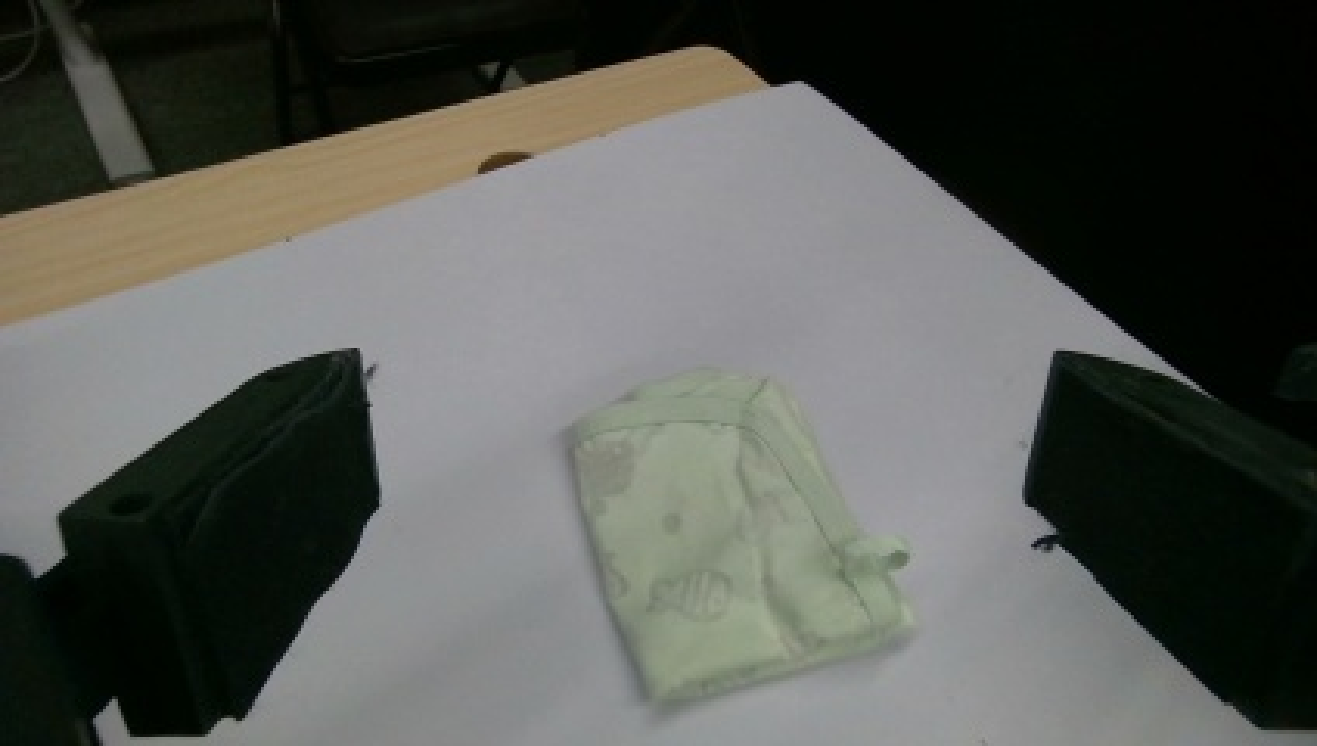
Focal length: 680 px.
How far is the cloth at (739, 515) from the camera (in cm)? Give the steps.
True size ≈ 13.5 cm
Endpoints: (698, 370), (785, 675)
Size in pixels = √((785 - 698)² + (675 - 370)²) = 317 px
Depth = focal length · true size / size in pixels = 680 · 13.5 / 317 = 29.0 cm
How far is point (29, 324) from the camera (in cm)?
28.7
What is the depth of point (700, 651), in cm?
25.3
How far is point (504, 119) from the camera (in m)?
0.464
